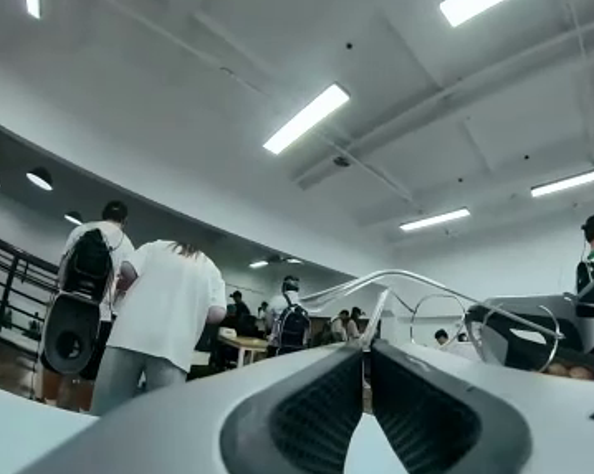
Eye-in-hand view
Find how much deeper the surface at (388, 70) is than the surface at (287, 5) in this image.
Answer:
0.3 metres, approximately.
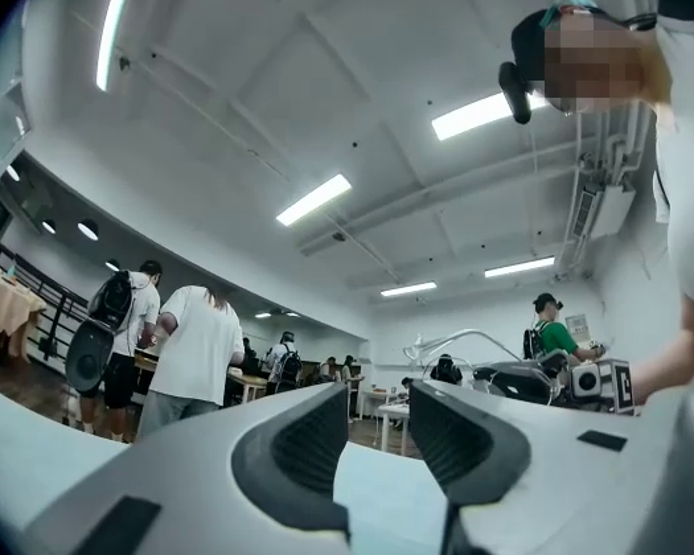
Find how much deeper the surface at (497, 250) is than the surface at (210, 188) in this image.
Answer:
0.5 metres, approximately.
